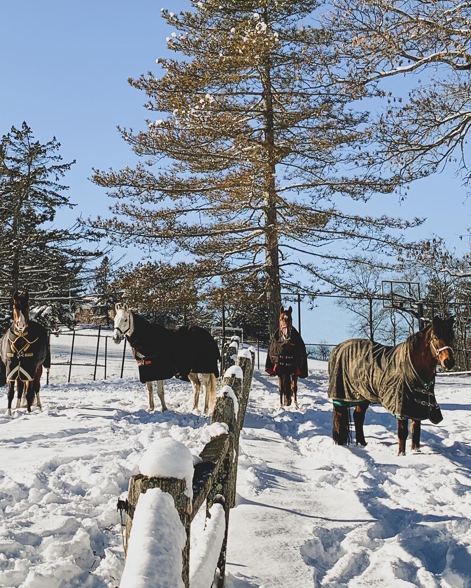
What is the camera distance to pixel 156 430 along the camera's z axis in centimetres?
841

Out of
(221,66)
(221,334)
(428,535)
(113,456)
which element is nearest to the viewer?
(428,535)

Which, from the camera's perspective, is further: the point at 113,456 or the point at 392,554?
the point at 113,456

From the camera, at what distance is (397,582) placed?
12.4 ft

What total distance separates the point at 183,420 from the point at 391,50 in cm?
819

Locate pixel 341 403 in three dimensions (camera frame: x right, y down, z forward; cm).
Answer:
(146, 151, 850)

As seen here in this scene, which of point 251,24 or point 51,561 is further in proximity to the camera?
point 251,24

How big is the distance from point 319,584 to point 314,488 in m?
2.49

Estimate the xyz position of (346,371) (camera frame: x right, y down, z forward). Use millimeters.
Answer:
(1525, 1060, 8458)

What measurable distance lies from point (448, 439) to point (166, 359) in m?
5.08

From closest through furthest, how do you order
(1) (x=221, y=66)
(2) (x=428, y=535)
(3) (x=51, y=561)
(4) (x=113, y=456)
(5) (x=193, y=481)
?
1. (5) (x=193, y=481)
2. (3) (x=51, y=561)
3. (2) (x=428, y=535)
4. (4) (x=113, y=456)
5. (1) (x=221, y=66)

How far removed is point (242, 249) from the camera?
20.6m

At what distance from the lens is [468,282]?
30.7 meters

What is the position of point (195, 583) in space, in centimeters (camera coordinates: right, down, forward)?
(-18, 130, 279)

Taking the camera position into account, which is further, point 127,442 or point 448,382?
point 448,382

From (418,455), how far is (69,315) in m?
25.1

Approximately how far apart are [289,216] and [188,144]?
4048 millimetres

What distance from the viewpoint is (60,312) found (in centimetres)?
2720

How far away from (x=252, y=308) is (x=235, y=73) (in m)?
10.2

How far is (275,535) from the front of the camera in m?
4.61

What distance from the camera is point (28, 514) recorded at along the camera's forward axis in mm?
4482

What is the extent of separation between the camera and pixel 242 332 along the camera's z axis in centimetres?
2392

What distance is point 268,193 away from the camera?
63.6ft
